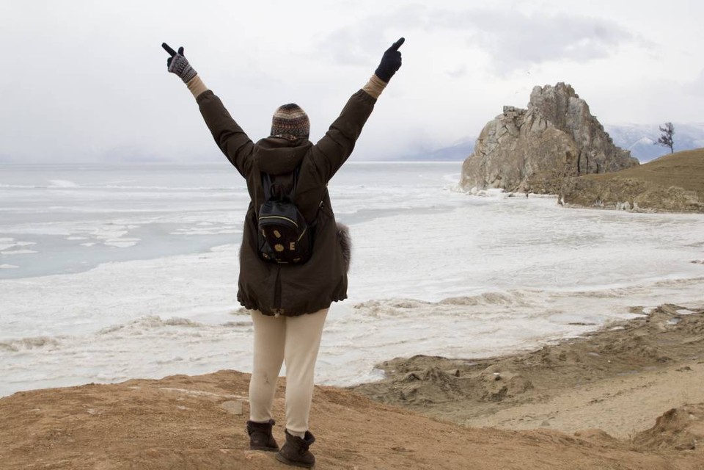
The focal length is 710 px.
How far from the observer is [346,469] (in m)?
4.28

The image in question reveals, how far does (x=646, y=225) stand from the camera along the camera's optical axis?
3084 cm

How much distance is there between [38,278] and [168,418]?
1170 cm

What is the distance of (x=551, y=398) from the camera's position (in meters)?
8.25

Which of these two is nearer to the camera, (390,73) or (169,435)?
(390,73)

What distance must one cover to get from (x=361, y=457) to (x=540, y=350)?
612 cm

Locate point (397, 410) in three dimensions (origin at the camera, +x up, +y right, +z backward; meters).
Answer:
(-1.74, 0.45, -7.04)

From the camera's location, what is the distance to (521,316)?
1230cm

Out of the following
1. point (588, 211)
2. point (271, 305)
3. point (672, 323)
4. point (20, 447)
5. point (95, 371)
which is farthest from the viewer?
point (588, 211)

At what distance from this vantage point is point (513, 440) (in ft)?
19.2

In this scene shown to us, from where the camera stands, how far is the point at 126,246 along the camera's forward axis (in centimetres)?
2155

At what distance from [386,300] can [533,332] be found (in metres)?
3.02

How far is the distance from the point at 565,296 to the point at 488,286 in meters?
1.75

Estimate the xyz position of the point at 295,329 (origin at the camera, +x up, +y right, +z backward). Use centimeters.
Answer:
(-51, -31, -382)

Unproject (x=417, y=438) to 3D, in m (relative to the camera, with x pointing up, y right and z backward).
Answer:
(-1.63, 0.52, -5.68)

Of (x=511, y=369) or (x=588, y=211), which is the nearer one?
(x=511, y=369)

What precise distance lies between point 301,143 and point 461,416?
4.91 meters

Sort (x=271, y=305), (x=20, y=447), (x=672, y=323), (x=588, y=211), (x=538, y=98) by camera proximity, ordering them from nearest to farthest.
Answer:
(x=271, y=305), (x=20, y=447), (x=672, y=323), (x=588, y=211), (x=538, y=98)

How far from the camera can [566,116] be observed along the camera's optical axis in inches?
2461

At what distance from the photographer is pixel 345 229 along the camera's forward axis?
4.07m

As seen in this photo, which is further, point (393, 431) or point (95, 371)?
point (95, 371)

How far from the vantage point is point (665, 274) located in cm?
1659

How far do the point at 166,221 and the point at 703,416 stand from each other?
25957mm
